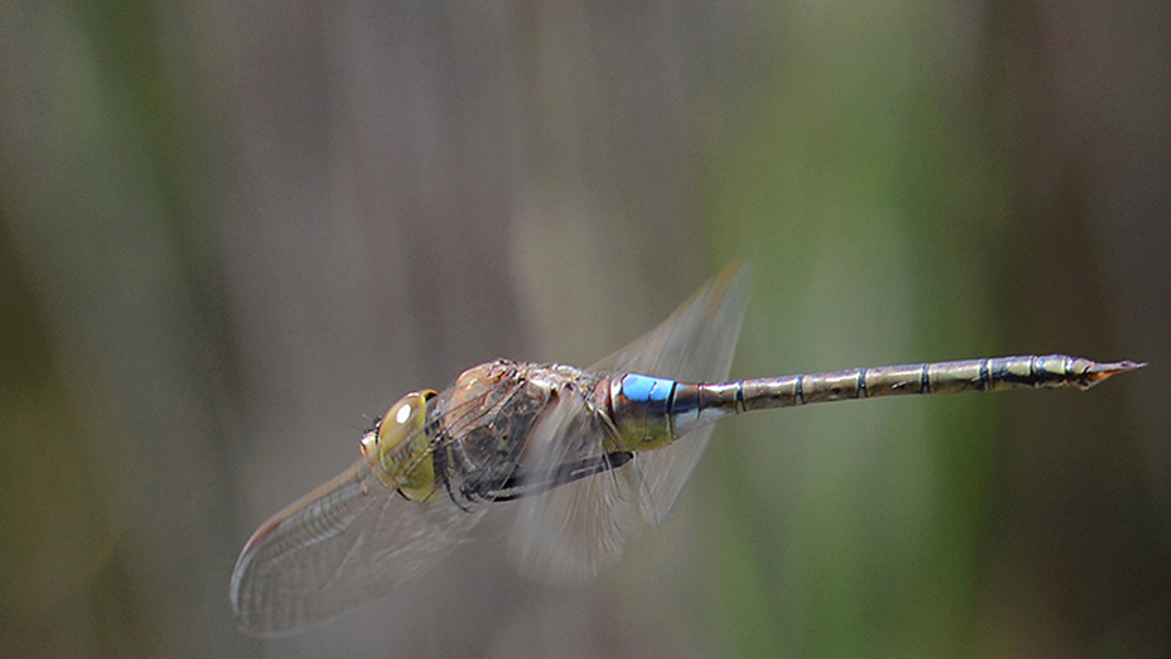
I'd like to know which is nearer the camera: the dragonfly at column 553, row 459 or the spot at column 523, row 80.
Going with the dragonfly at column 553, row 459.
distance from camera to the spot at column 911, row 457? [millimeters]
Estimated at 107mm.
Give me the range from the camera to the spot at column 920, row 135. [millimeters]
It's roughly 109mm from the lens.
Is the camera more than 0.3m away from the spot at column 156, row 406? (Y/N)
N
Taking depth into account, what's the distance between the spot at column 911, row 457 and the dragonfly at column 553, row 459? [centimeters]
About 3.7cm.
